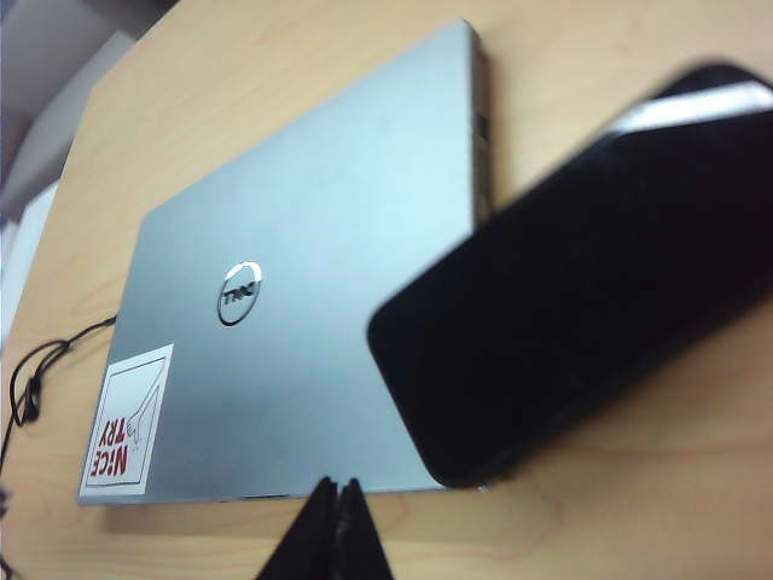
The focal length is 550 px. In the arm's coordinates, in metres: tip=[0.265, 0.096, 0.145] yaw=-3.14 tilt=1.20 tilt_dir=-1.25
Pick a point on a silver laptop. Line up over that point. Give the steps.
Silver laptop: at (245, 392)
Where the gripper would land: (595, 558)
Offset right in the image ≈ -0.163 m
Offset up in the image ≈ 0.081 m
Image right, in the arm's axes = (cos(yaw), sin(yaw)) = (cos(-3.14), sin(-3.14)) = (-1.000, -0.002)
Image up, in the arm's axes = (-sin(yaw), cos(yaw)) = (0.002, -1.000)
Move = offset right · image right + offset up · image up = -0.163 · (-1.000, -0.002) + 0.081 · (0.002, -1.000) = (0.163, -0.081) m
Goal = tip + move = (0.265, 0.096) + (0.163, -0.081) = (0.428, 0.015) m
Length of the move = √(0.163² + (-0.081)²) = 0.182 m
Lined up to begin with (within 0.02 m)? 0.182 ≥ 0.02, so no
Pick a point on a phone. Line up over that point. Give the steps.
Phone: at (640, 247)
Where the gripper would land: (595, 558)
Offset right in the image ≈ 0.040 m
Offset up in the image ≈ 0.087 m
Image right, in the arm's axes = (cos(yaw), sin(yaw)) = (cos(-3.14), sin(-3.14)) = (-1.000, -0.002)
Image up, in the arm's axes = (-sin(yaw), cos(yaw)) = (0.002, -1.000)
Move = offset right · image right + offset up · image up = 0.040 · (-1.000, -0.002) + 0.087 · (0.002, -1.000) = (-0.040, -0.087) m
Goal = tip + move = (0.265, 0.096) + (-0.040, -0.087) = (0.225, 0.009) m
Length of the move = √((-0.040)² + (-0.087)²) = 0.096 m
Lined up to begin with (within 0.02 m)? 0.096 ≥ 0.02, so no
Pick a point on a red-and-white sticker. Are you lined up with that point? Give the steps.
Red-and-white sticker: at (135, 381)
Where the gripper would land: (595, 558)
Offset right in the image ≈ -0.286 m
Offset up in the image ≈ 0.114 m
Image right, in the arm's axes = (cos(yaw), sin(yaw)) = (cos(-3.14), sin(-3.14)) = (-1.000, -0.002)
Image up, in the arm's axes = (-sin(yaw), cos(yaw)) = (0.002, -1.000)
Move = offset right · image right + offset up · image up = -0.286 · (-1.000, -0.002) + 0.114 · (0.002, -1.000) = (0.286, -0.113) m
Goal = tip + move = (0.265, 0.096) + (0.286, -0.113) = (0.551, -0.017) m
Length of the move = √(0.286² + (-0.113)²) = 0.308 m
Lined up (within 0.02 m)? 0.308 ≥ 0.02, so no
